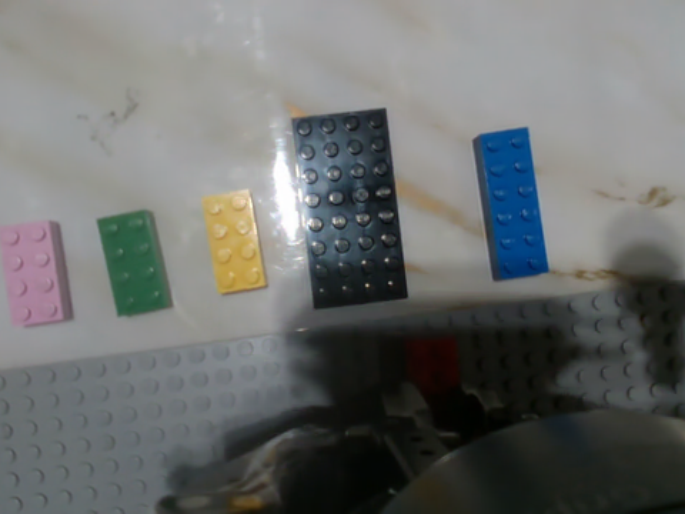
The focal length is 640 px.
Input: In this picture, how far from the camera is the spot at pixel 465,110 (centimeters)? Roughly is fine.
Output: 22 cm
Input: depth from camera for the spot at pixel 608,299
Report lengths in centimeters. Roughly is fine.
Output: 22 cm
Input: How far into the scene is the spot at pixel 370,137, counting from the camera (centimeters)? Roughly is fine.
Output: 22 cm
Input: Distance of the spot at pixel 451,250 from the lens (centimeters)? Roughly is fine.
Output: 22 cm
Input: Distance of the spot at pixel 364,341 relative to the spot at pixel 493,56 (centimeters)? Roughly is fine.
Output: 11 cm
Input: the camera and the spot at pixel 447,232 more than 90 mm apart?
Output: Yes
